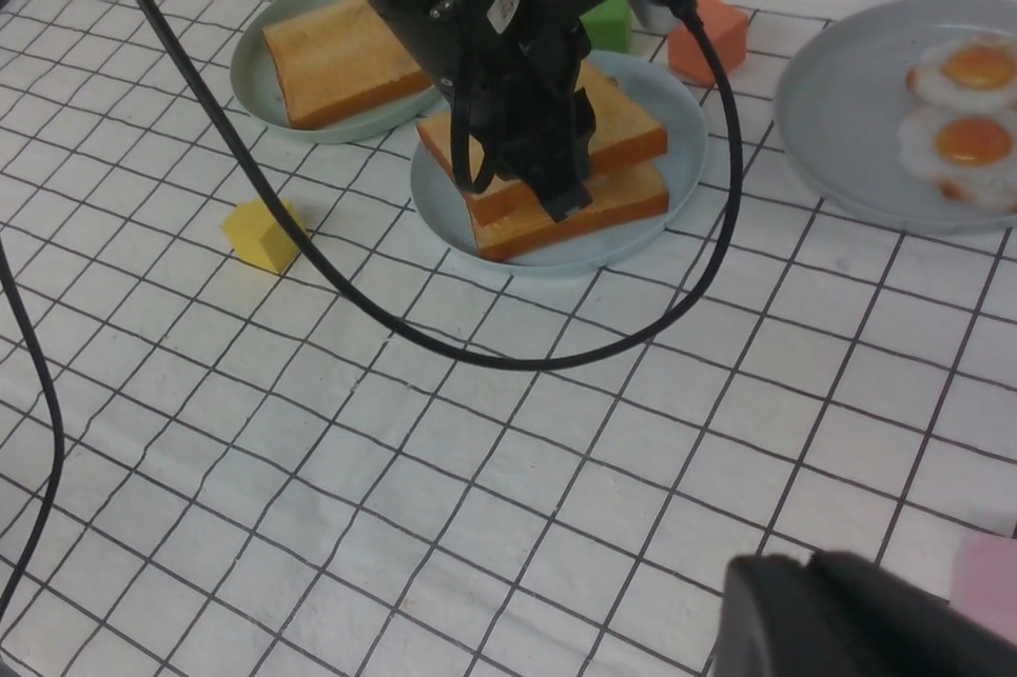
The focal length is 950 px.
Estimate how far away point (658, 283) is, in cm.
56.0
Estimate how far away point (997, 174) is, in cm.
53.4
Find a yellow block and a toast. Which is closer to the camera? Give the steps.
Yellow block: at (260, 240), depth ≈ 61.5 cm
Toast: at (345, 64), depth ≈ 69.0 cm
Compare the depths: 61.5 < 69.0
Answer: yellow block
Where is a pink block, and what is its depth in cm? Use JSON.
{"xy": [1010, 575], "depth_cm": 39.2}
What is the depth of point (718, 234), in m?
0.569
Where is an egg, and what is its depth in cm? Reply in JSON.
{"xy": [967, 151], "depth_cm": 54.4}
